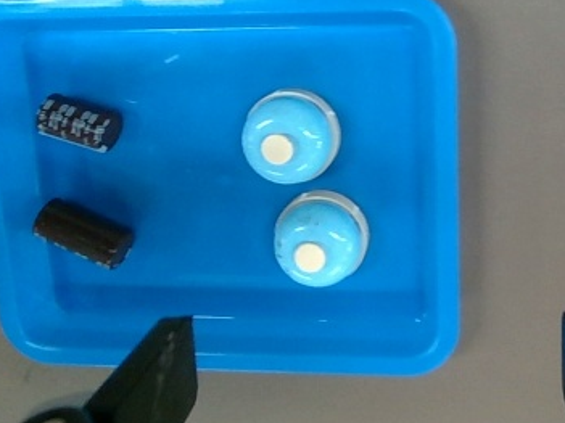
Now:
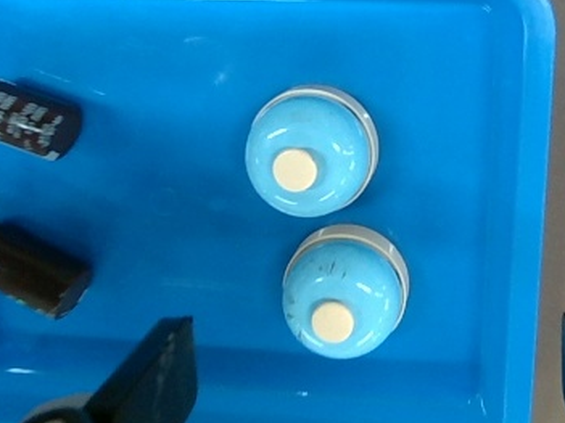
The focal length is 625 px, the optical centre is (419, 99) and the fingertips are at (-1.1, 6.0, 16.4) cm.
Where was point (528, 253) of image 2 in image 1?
[448, 201]
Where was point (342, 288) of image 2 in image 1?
[316, 234]
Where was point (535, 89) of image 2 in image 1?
[443, 83]
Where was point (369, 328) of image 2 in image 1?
[337, 263]
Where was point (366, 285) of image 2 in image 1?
[333, 232]
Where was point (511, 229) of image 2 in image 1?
[435, 184]
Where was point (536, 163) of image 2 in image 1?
[449, 136]
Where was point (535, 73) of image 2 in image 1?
[442, 72]
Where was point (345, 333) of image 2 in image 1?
[319, 266]
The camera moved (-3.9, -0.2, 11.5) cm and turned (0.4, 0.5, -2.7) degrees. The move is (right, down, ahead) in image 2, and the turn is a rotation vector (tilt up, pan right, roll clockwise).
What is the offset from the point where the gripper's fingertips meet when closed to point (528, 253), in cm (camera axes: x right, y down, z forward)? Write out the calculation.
Match in image 1: (448, 201)
Lens distortion: small
Corrected for the turn = (448, 201) rotated by (-0.4, -0.5, 2.7) degrees = (438, 207)
Shift in x = 438 − 528 = -90 px
Pixels from centre = 438 − 419 = 19 px
Depth = (focal length × move right − pixels from centre × move ahead) / shift = (625 × (-3.9) − 19 × 11.5) / (-90) = (-2437.5 − 218.5) / (-90) = -2656 / (-90) = 29.5 cm
Right of the camera = (x − centre x) × depth / focal length = (528 − 419) × 29.5 / 625 = 5.1 cm
Down from the camera = (y − centre y) × depth / focal length = (253 − 99) × 29.5 / 625 = 7.3 cm
Offset = (right, down, depth) − fingertips = (5.1, 7.3, 29.5) − (-1.1, 6.0, 16.4) = (6.2, 1.3, 13.1) cm
Between the fingers? no
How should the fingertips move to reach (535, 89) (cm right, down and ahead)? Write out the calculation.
Match in image 1: (443, 83)
Lens distortion: small
Corrected for the turn = (443, 83) rotated by (-0.4, -0.5, 2.7) degrees = (438, 88)
Shift in x = 438 − 535 = -97 px
Pixels from centre = 438 − 419 = 19 px
Depth = (focal length × move right − pixels from centre × move ahead) / shift = (625 × (-3.9) − 19 × 11.5) / (-97) = (-2437.5 − 218.5) / (-97) = -2656 / (-97) = 27.4 cm
Right of the camera = (x − centre x) × depth / focal length = (535 − 419) × 27.4 / 625 = 5.1 cm
Down from the camera = (y − centre y) × depth / focal length = (89 − 99) × 27.4 / 625 = -0.4 cm
Offset = (right, down, depth) − fingertips = (5.1, -0.4, 27.4) − (-1.1, 6.0, 16.4) = (6.2, -6.4, 11.0) cm
Between the fingers? no
